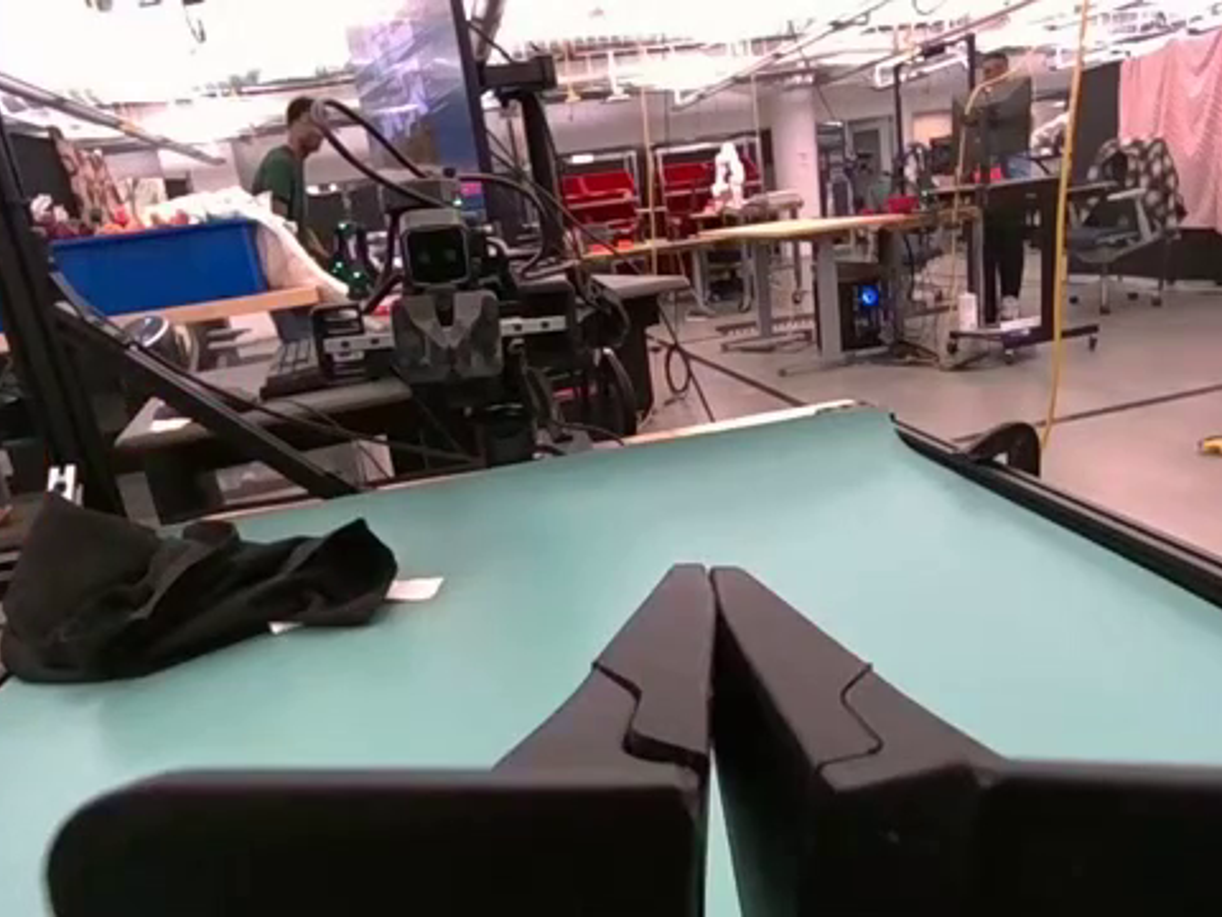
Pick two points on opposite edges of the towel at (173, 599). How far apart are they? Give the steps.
Physical size: about 28.1 cm
Endpoints: (9, 586), (372, 616)
Apparent size = sqrt((372 - 9)^2 + (616 - 586)^2) = 364 px
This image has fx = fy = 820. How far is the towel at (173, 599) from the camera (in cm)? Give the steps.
Distance from the camera = focal length * physical size / apparent size = 820 * 28.1 / 364 = 63.3 cm
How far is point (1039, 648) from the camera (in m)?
0.473
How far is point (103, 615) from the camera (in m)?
0.597
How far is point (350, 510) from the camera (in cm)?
80.9
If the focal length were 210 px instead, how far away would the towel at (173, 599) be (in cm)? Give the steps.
Distance from the camera = focal length * physical size / apparent size = 210 * 28.1 / 364 = 16.2 cm
